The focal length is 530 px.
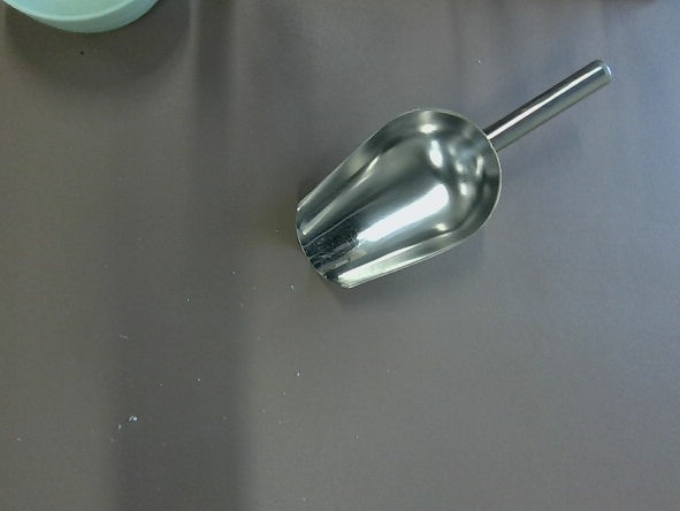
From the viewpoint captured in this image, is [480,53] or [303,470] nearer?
[303,470]

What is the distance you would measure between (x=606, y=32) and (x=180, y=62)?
33.6cm

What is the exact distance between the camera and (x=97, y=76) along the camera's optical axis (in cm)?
39.6

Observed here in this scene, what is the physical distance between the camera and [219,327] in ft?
1.27

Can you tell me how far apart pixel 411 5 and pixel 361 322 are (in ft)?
0.82

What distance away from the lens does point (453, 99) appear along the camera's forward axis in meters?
0.41

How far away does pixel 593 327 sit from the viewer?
401 millimetres

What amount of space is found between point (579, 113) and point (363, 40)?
17.8 centimetres

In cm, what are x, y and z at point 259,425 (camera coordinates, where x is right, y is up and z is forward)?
(-5.8, -12.2, 38.3)

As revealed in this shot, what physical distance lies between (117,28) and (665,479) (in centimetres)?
53.2

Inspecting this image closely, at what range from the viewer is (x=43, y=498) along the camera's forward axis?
372mm

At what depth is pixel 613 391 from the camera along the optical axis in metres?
0.40

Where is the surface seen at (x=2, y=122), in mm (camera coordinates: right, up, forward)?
(-248, 98, 390)

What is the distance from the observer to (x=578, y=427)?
394 millimetres

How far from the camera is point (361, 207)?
376 millimetres

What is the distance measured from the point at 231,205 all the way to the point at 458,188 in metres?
0.17

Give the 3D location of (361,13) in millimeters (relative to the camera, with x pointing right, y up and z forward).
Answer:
(17, 188, 411)

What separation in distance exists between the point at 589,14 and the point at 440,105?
144mm

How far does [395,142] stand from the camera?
0.37 m

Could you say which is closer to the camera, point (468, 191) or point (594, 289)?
point (468, 191)
